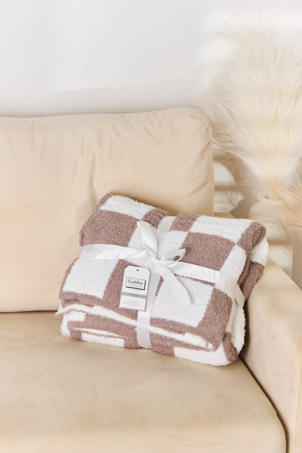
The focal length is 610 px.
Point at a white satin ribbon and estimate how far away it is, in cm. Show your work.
Pixel: (163, 264)
Edges: (82, 246), (243, 297)
Apparent size = √((243 - 82)² + (297 - 246)²) = 169 px
Real size ≈ 32.8 cm
Depth = focal length × real size / apparent size = 610 × 32.8 / 169 = 118.4 cm
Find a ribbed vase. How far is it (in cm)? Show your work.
Pixel: (274, 232)
Edges: (262, 197), (291, 274)
Apparent size = √((291 - 262)² + (274 - 197)²) = 82 px
Real size ≈ 19.6 cm
Depth = focal length × real size / apparent size = 610 × 19.6 / 82 = 145.8 cm
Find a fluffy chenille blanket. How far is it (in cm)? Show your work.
Pixel: (166, 313)
Edges: (61, 286), (255, 282)
Apparent size = √((255 - 61)² + (286 - 282)²) = 194 px
Real size ≈ 38.0 cm
Depth = focal length × real size / apparent size = 610 × 38.0 / 194 = 119.5 cm
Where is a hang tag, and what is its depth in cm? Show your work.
Pixel: (135, 288)
Edges: (132, 309), (137, 267)
Apparent size = √((137 - 132)² + (309 - 267)²) = 42 px
Real size ≈ 8.2 cm
Depth = focal length × real size / apparent size = 610 × 8.2 / 42 = 119.1 cm
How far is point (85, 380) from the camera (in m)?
1.091
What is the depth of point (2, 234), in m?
1.304
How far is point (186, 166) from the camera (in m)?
1.334
